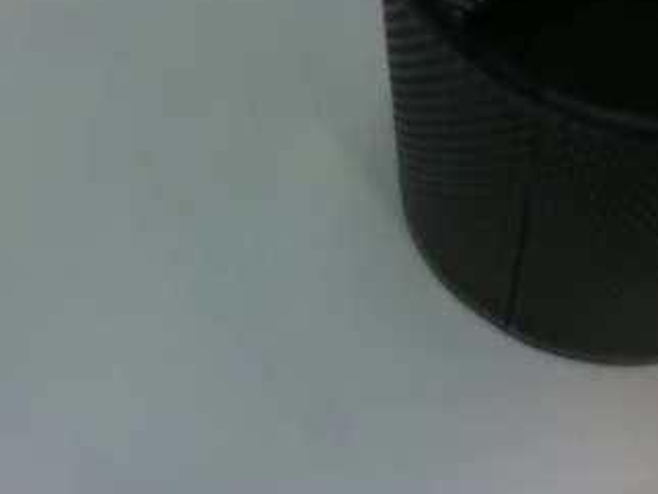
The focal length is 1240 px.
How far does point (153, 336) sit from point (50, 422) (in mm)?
25

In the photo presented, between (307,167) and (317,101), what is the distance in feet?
0.05

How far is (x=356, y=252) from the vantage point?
238mm

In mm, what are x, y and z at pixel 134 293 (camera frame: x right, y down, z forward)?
(-38, 9, 239)

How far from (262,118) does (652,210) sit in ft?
0.36

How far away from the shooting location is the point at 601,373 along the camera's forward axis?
0.23 meters

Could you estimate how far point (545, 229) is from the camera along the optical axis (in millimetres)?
174

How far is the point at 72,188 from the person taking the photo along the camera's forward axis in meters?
0.25

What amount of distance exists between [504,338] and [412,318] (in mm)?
17

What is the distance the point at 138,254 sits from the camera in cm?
24.2

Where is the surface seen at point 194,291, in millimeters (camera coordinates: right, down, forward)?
(-26, 9, 238)

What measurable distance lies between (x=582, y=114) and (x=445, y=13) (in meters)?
0.02

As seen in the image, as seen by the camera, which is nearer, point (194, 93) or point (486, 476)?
point (486, 476)

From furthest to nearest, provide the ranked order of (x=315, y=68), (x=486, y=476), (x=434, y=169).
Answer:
(x=315, y=68), (x=486, y=476), (x=434, y=169)

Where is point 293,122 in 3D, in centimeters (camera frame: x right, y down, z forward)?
(-0.7, -2.5, 24.9)

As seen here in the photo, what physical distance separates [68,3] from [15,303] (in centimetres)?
6.8

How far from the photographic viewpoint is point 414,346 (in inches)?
9.10

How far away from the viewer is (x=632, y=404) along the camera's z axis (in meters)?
0.22

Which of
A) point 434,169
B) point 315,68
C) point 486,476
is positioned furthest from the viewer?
point 315,68

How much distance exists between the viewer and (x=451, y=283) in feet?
0.74

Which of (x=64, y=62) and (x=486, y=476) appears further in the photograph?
(x=64, y=62)

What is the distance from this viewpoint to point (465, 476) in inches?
8.75

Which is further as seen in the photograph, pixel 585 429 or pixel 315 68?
pixel 315 68
